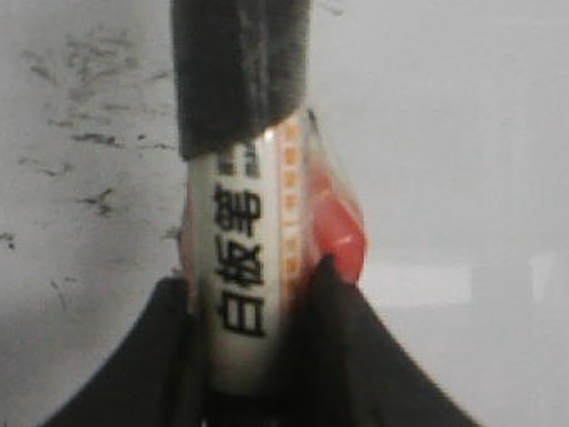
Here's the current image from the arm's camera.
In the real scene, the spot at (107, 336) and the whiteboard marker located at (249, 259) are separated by 0.107m, point to point.
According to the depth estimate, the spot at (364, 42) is 0.173m from the camera.
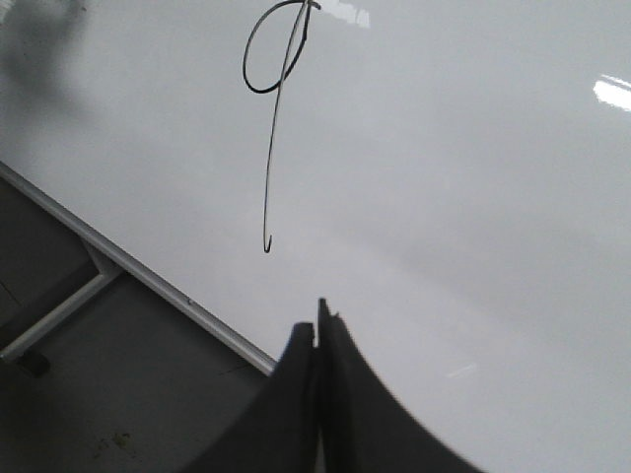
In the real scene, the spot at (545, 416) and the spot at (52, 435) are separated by 1.053m, point to point.
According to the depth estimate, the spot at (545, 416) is 0.305m from the camera.
